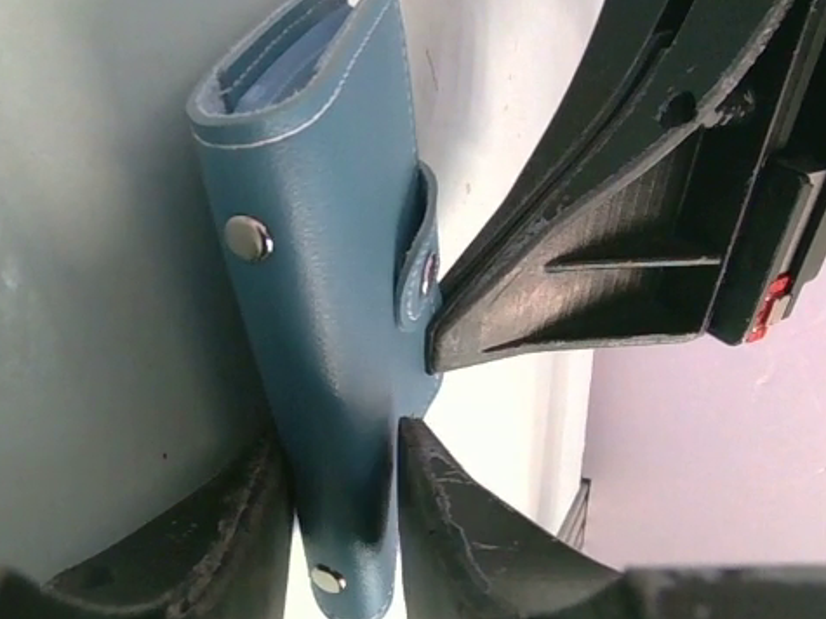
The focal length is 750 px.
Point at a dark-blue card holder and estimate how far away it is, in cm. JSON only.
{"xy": [313, 237], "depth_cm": 9.9}
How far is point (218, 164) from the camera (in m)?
0.09
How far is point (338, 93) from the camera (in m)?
0.10
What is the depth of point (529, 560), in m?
0.08
